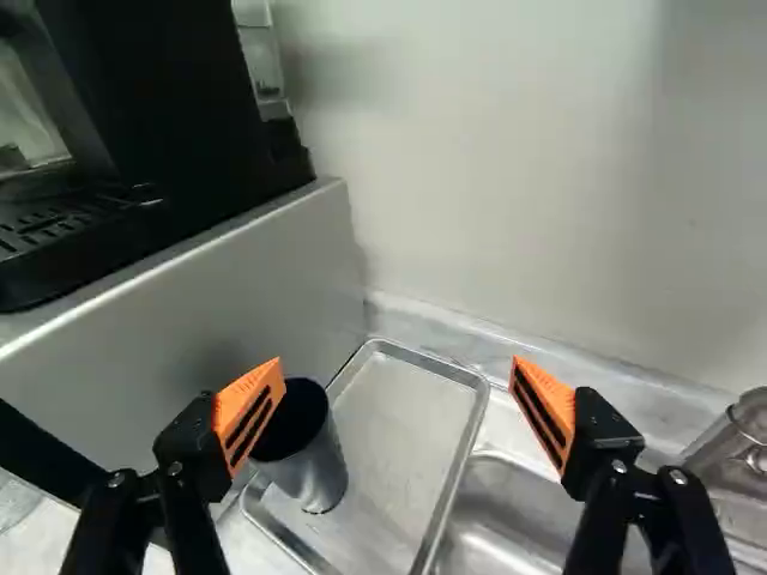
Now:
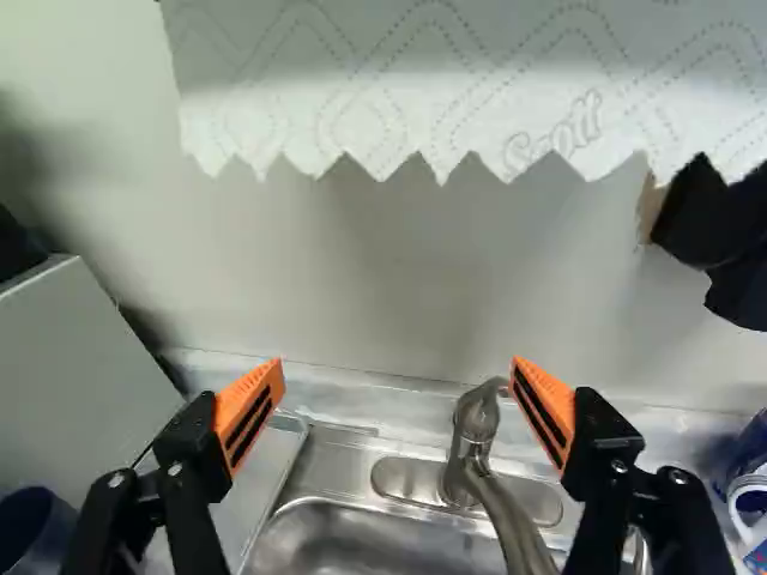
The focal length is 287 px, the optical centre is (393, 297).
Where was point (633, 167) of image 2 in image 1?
out of view
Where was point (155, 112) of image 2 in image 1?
[465, 32]
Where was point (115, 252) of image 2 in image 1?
[348, 184]
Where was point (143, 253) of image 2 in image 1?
[376, 188]
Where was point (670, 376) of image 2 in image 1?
out of view
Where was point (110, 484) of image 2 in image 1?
on the gripper
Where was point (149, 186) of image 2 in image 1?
[417, 117]
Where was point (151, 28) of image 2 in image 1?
out of view
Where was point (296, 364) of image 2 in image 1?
[485, 322]
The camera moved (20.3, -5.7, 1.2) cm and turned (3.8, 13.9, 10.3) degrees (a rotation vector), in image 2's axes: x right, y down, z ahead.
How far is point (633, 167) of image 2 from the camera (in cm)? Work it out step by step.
Match in image 1: out of view, so can't triangulate
Depth by eye ≈ 24.3 cm
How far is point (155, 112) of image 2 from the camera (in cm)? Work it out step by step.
Match in image 1: (465, 32)
Lens distortion: small
Corrected for the turn = (465, 32) rotated by (-3.8, -13.9, -10.3) degrees = (349, 66)
Shift in x = 349 - 155 = 194 px
Pixels from centre = 349 - 393 = -44 px
Depth = (focal length × move right - pixels from centre × move ahead) / shift = (287 × 20.3 - (-44) × 1.2) / 194 = (5826.1 - (-52.8)) / 194 = 5878.9 / 194 = 30.3 cm
